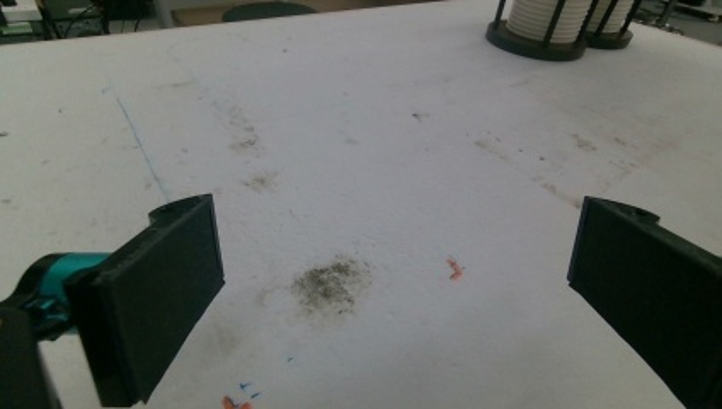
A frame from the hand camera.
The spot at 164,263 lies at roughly 2.8 inches from the camera.
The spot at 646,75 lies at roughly 14.7 inches from the camera.
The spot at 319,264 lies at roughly 6.2 inches from the camera.
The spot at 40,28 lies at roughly 44.6 inches from the camera.
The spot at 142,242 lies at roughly 2.7 inches from the camera.
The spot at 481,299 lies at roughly 5.9 inches from the camera.
